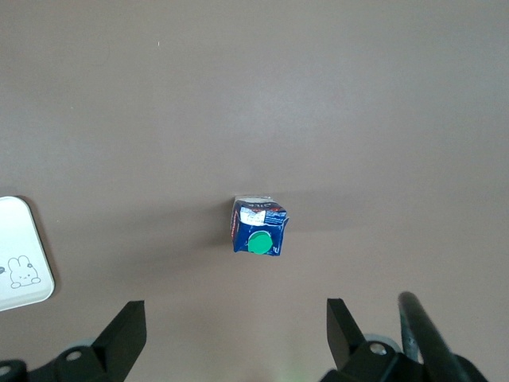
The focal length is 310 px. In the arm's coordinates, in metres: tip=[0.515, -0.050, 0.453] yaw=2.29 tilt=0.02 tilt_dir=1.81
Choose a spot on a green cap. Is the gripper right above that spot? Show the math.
Green cap: pixel (260, 242)
Going straight down, the gripper lands at: (242, 211)
Gap right in the image: about 0.023 m
Gap up in the image: about -0.042 m
Image right, in the arm's axes = (cos(yaw), sin(yaw)) = (cos(2.29), sin(2.29)) = (-0.659, 0.752)
Image up, in the arm's axes = (-sin(yaw), cos(yaw)) = (-0.752, -0.659)
Move = gap right * image right + gap up * image up = 0.023 * (-0.659, 0.752) + (-0.042) * (-0.752, -0.659) = (0.016, 0.045) m
Goal = tip + move = (0.515, -0.050) + (0.016, 0.045) = (0.531, -0.005) m
Length of the move = sqrt(0.016^2 + 0.045^2) = 0.048 m
Lined up (within 0.02 m)? 0.048 >= 0.02, so no
